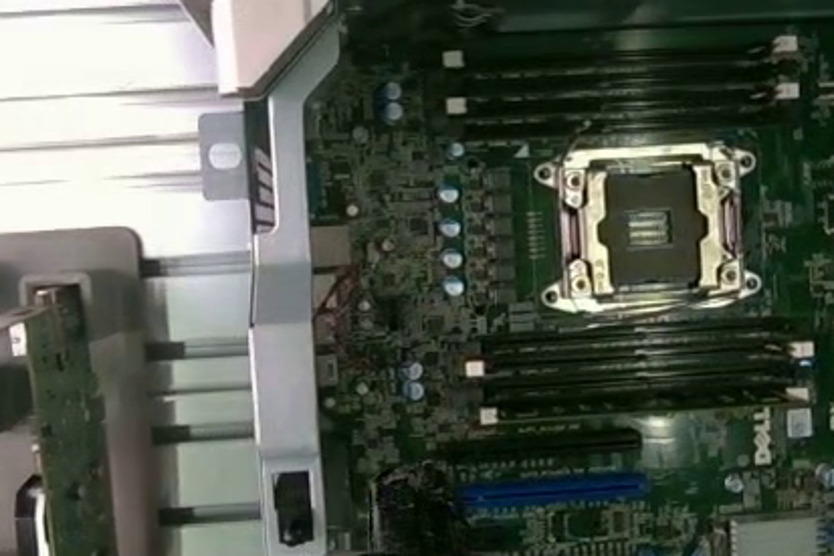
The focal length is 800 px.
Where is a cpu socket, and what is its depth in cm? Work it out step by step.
Location: (649, 217)
Edges: (561, 232), (740, 223)
Size in the image = √((740 − 561)² + (232 − 223)²) = 179 px
Real size ≈ 8.3 cm
Depth = focal length × real size ÷ size in the image = 800 × 8.3 ÷ 179 = 37.1 cm
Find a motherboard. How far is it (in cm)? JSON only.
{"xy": [631, 273], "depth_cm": 36.0}
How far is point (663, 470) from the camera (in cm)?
36.7
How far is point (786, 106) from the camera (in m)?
0.36
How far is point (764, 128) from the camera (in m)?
0.36
